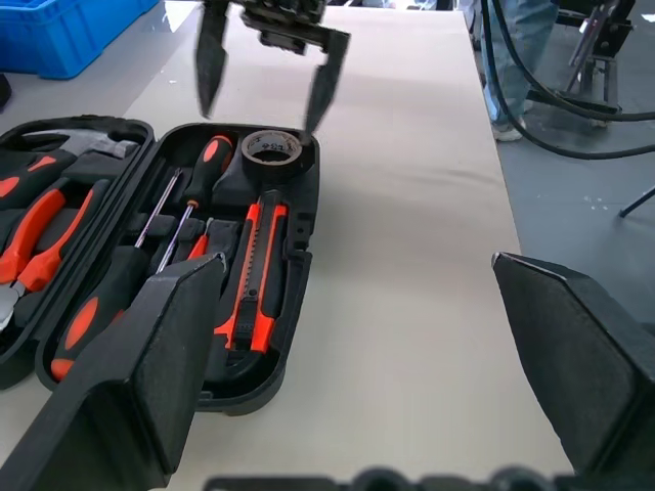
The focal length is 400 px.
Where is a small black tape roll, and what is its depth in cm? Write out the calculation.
Position in the image: (271, 152)
Endpoints: (243, 156), (301, 156)
Size in pixels = 301 - 243 = 58 px
Actual size ≈ 4.7 cm
Distance from the camera = focal length * actual size / size in pixels = 400 * 4.7 / 58 = 32.4 cm
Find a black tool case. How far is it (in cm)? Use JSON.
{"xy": [139, 178], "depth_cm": 31.3}
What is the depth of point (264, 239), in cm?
27.9
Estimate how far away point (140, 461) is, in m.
0.065
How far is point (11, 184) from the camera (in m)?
0.305
